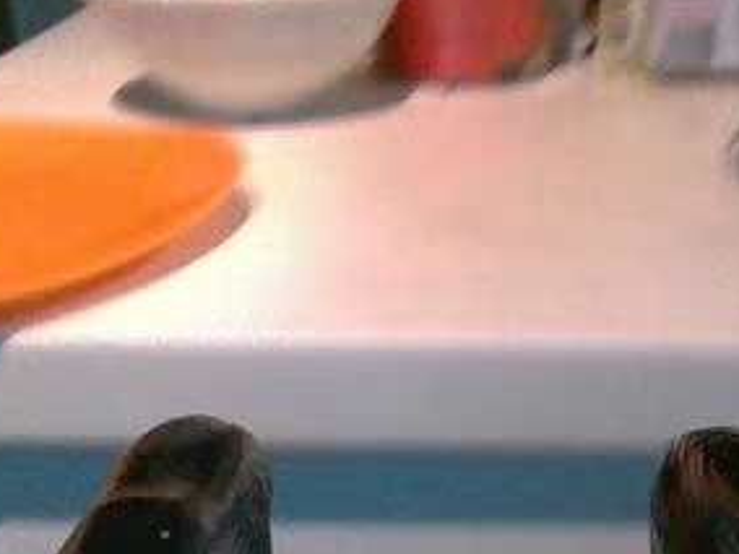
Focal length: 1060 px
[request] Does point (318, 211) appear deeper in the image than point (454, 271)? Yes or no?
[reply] Yes
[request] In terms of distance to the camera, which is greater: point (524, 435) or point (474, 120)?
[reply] Point (474, 120)
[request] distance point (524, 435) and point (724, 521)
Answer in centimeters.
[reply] 20.6 centimetres
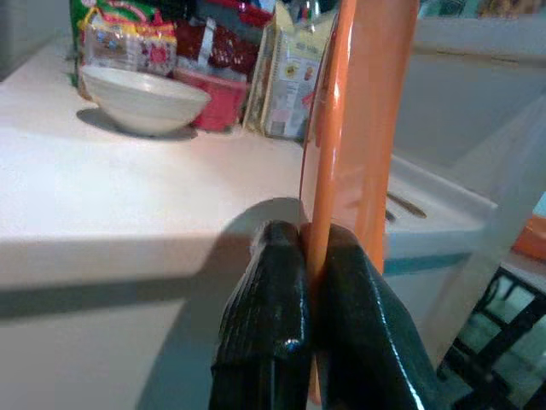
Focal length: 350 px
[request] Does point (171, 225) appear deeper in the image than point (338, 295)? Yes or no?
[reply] Yes
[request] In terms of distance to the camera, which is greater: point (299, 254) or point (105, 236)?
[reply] Point (105, 236)
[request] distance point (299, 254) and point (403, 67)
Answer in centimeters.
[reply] 16.3 centimetres
